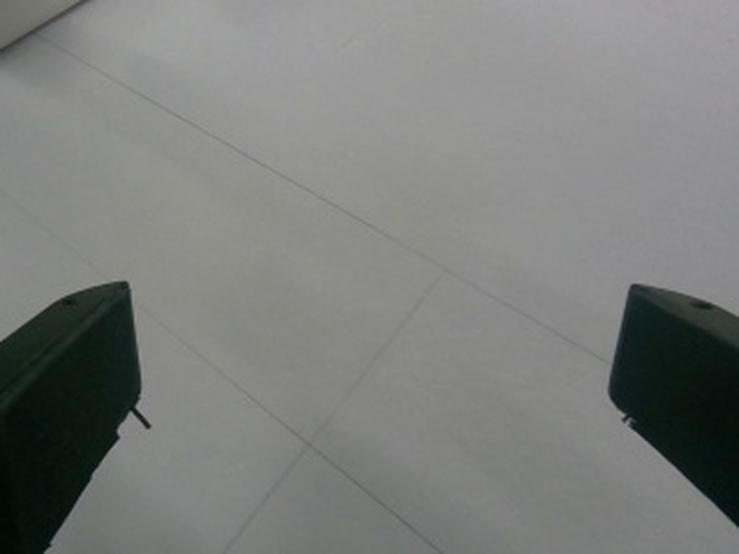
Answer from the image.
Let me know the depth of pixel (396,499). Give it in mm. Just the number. 176
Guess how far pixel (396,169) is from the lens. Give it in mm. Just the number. 248
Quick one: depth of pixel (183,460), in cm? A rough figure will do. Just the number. 18
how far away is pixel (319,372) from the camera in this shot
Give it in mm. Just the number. 198
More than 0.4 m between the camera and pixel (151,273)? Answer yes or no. No.
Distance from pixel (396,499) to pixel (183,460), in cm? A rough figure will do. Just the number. 8
